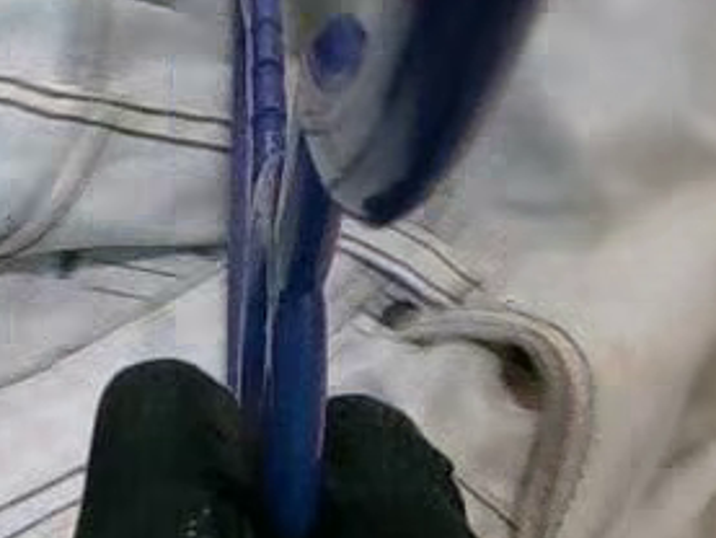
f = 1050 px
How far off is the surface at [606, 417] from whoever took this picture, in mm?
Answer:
184
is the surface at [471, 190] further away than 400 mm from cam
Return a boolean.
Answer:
False
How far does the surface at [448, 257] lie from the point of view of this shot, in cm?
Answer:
21.1
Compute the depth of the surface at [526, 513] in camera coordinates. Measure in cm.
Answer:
18.0
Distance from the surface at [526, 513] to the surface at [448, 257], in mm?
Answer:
54
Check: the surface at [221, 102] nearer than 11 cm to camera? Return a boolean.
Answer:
False
